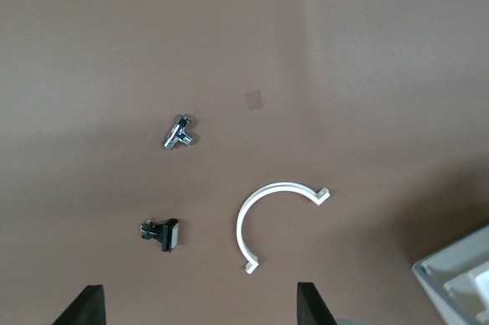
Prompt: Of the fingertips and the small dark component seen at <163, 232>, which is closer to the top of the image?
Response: The small dark component seen at <163, 232> is closer to the top edge than the fingertips.

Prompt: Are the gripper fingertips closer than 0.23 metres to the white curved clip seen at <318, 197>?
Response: no

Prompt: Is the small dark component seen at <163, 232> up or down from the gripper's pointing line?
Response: Go down.

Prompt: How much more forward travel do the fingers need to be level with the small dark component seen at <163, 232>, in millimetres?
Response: Approx. 387 millimetres.

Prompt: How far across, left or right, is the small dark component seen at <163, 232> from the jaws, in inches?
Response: Maybe 3.6 inches left.

